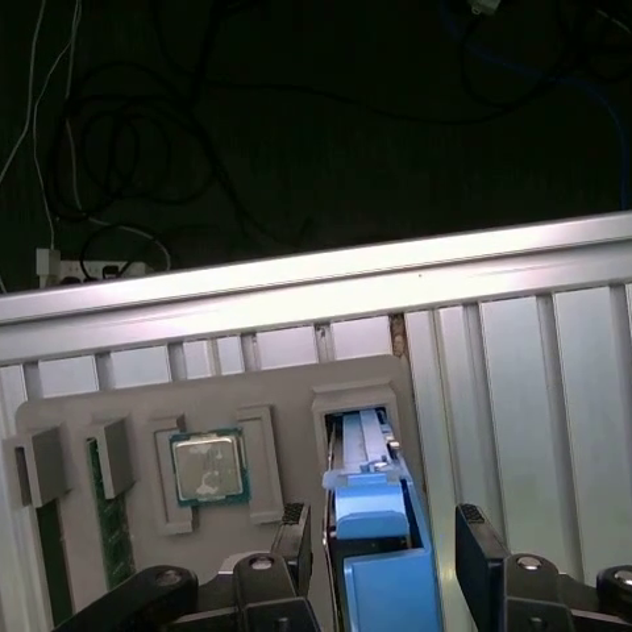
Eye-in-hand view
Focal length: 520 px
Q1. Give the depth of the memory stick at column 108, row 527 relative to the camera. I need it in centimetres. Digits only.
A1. 25.4

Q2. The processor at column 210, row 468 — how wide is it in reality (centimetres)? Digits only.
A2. 3.6

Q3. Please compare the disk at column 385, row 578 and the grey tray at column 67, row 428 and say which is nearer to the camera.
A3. disk

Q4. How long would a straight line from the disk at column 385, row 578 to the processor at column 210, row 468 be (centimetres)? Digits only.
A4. 16.1

